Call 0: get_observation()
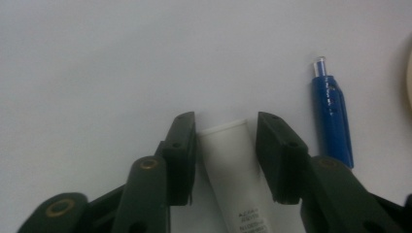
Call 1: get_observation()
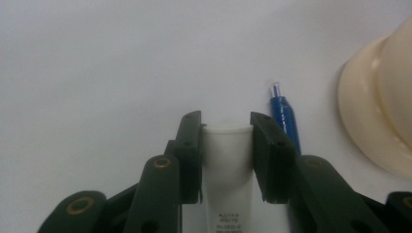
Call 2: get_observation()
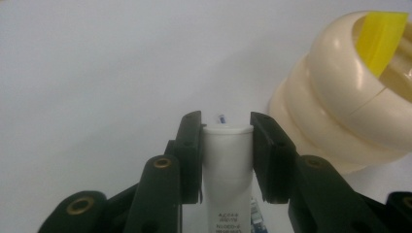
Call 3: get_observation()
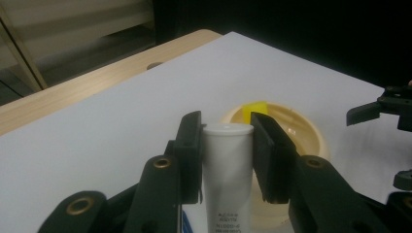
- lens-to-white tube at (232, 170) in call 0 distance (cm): 8.1
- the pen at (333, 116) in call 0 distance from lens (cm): 10.5
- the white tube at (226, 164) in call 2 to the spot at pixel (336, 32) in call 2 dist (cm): 11.2
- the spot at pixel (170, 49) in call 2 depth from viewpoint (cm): 22.4
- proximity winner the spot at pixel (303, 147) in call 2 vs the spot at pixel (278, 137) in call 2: spot at pixel (278, 137) in call 2
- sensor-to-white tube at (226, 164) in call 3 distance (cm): 9.3
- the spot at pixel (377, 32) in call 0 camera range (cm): 12.1
